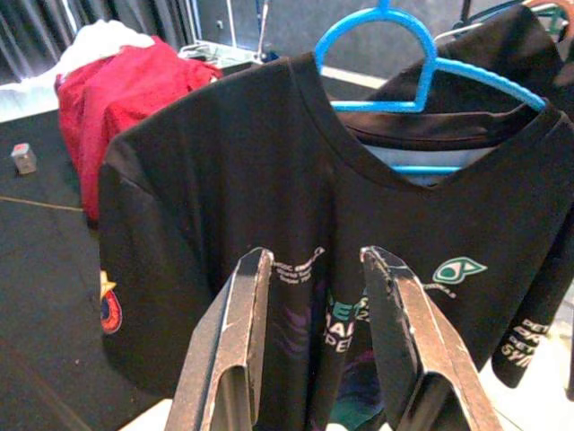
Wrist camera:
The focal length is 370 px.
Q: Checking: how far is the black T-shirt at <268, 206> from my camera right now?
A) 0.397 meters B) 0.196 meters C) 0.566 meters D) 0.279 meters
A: D) 0.279 meters
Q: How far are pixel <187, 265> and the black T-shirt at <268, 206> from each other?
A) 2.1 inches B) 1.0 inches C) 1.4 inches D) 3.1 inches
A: D) 3.1 inches
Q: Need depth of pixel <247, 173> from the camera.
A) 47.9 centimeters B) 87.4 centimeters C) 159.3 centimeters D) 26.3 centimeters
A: D) 26.3 centimeters
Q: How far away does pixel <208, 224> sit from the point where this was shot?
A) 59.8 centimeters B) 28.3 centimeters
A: B) 28.3 centimeters
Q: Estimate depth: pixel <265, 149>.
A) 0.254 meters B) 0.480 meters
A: A) 0.254 meters
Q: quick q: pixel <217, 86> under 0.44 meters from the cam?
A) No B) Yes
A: B) Yes
